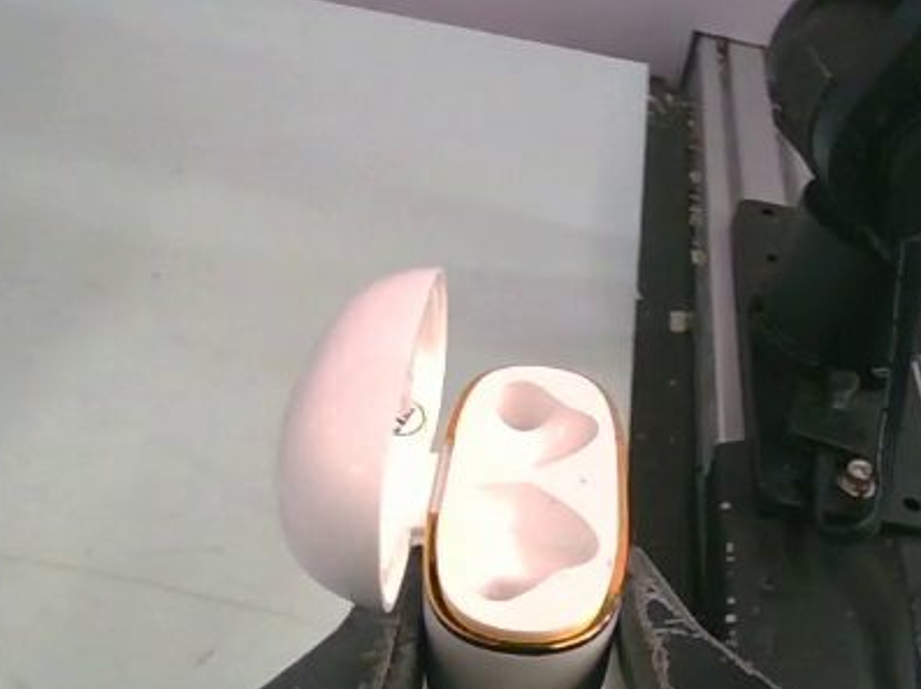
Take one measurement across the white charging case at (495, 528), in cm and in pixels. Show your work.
Physical size ≈ 4.6 cm
Edge pixels: (327, 335), (606, 655)
Size in pixels = sqrt((606 - 327)^2 + (655 - 335)^2) = 425 px
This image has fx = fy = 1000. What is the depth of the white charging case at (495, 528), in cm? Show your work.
Distance = focal length * physical size / size in pixels = 1000 * 4.6 / 425 = 10.8 cm
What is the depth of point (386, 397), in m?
0.105
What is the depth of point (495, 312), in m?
0.407
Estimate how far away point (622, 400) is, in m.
0.379
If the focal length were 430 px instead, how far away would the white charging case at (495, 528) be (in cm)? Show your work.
Distance = focal length * physical size / size in pixels = 430 * 4.6 / 425 = 4.7 cm
